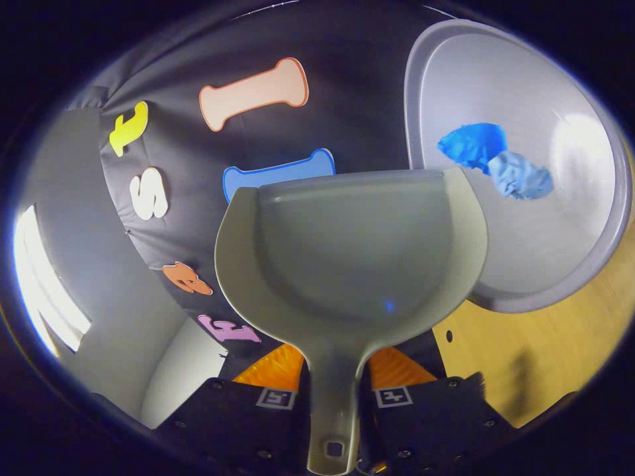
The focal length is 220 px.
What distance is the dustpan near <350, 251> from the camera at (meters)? 0.156
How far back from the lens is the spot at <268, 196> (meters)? 0.194
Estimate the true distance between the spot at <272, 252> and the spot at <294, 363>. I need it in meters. 0.103
